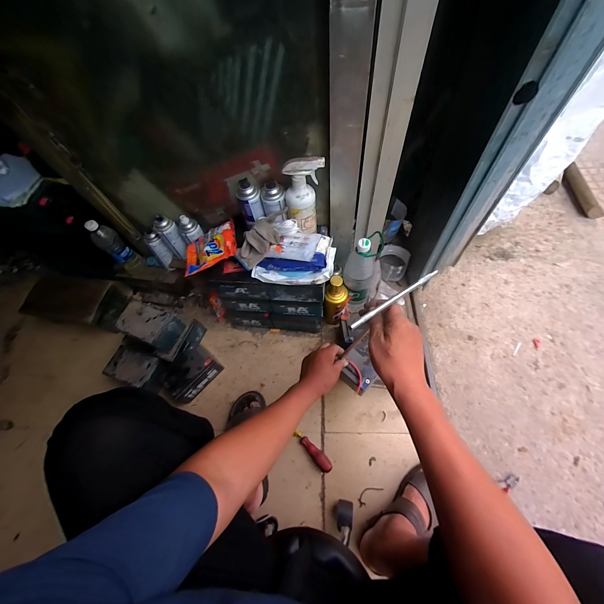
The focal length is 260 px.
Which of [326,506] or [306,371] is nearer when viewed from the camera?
[306,371]

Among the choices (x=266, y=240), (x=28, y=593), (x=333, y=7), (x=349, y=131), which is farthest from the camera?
(x=266, y=240)

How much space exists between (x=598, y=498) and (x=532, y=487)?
19.8 centimetres

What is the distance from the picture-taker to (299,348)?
2.847 feet

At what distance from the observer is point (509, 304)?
93.6cm

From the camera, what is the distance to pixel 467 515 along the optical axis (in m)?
0.26

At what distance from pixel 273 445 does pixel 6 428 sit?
97.7 centimetres

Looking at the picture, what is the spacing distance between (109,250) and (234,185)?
466 mm

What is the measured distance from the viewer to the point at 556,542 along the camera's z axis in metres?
0.28

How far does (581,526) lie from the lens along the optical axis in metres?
0.66

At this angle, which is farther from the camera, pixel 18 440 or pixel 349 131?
pixel 18 440

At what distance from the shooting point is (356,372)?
63.7 centimetres

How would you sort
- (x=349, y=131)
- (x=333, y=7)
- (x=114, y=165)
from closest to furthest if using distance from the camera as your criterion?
1. (x=333, y=7)
2. (x=349, y=131)
3. (x=114, y=165)

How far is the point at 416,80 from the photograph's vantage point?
44.8 cm

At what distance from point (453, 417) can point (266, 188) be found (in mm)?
800

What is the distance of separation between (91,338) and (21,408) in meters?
0.29

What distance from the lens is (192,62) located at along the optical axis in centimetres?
45.7

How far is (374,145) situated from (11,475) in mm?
1307

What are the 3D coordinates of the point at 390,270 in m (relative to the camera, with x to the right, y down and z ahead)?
(0.305, -0.108, 0.899)

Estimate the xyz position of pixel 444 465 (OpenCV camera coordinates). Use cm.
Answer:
(15.5, 17.9, 28.6)

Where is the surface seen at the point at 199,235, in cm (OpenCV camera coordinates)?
(-30.2, -19.5, 77.0)

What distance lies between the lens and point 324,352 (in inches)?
23.39

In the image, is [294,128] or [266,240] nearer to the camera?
[294,128]
